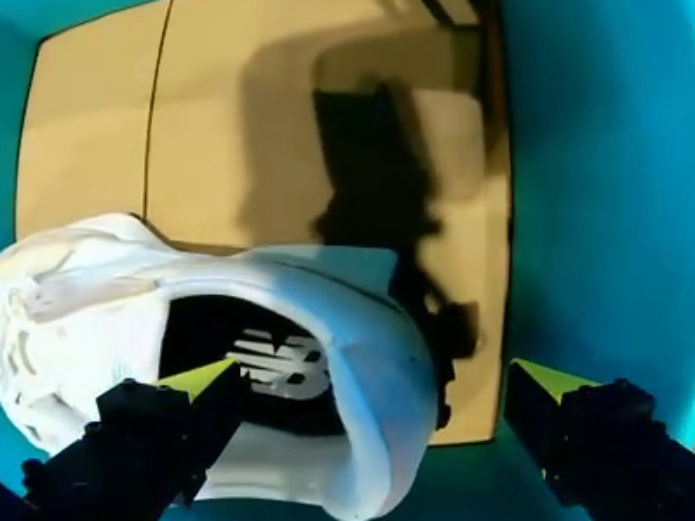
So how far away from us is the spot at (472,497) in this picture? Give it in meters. 0.15 meters
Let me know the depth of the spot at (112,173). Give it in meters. 0.20 meters
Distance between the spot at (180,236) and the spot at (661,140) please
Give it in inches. 9 inches
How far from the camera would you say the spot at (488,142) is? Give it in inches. 7 inches
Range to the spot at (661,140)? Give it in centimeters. 7 centimeters
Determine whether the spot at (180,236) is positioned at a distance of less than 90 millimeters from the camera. no
